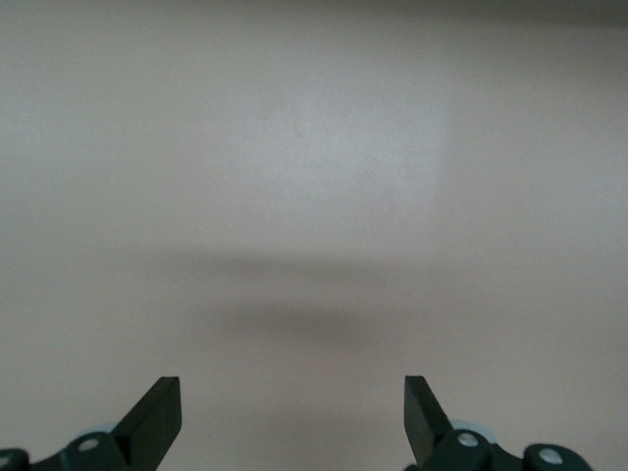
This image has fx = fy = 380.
depth reading for the surface at <562, 189> - 0.525 meters
depth reading for the surface at <301, 197> - 0.524 meters
the surface at <597, 379> to the surface at <212, 58> straight line - 0.709 meters
the surface at <597, 379> distance to camera - 0.551 meters
3D distance between the surface at <301, 197> and the surface at <562, 189> - 0.363 meters
camera depth of the surface at <212, 58> - 0.504 meters
